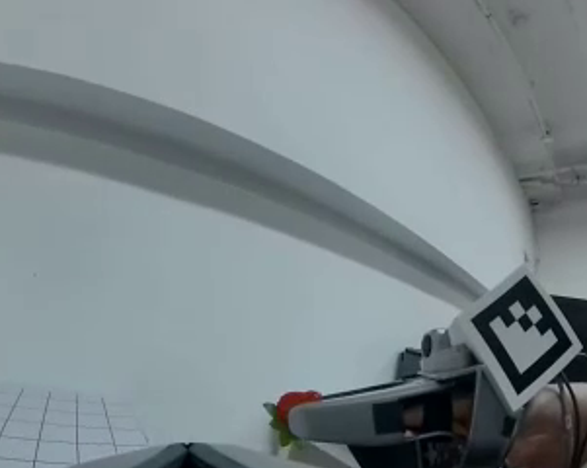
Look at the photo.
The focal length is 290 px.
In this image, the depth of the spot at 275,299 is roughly 95.8 centimeters.
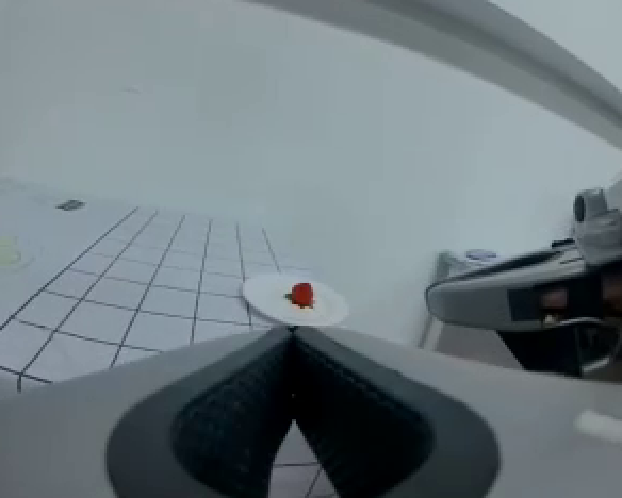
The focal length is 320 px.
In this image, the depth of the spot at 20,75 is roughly 55.6 centimeters.
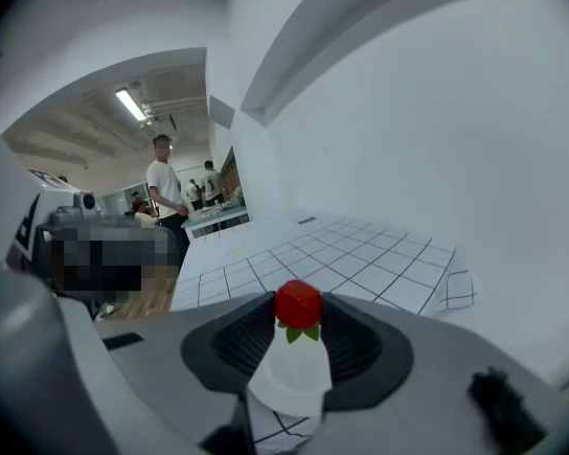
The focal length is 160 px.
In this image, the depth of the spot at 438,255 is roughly 25.0 centimeters.
